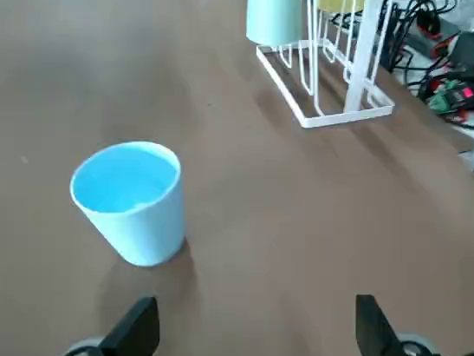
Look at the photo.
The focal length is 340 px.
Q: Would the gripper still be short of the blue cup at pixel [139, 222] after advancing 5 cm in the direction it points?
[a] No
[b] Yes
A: b
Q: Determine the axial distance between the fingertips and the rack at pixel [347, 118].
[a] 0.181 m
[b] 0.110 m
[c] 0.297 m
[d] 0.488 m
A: c
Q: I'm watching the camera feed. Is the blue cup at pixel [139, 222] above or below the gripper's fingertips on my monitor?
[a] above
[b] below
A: a
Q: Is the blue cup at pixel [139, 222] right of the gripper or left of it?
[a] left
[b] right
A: a
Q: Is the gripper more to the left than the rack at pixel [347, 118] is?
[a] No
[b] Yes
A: b
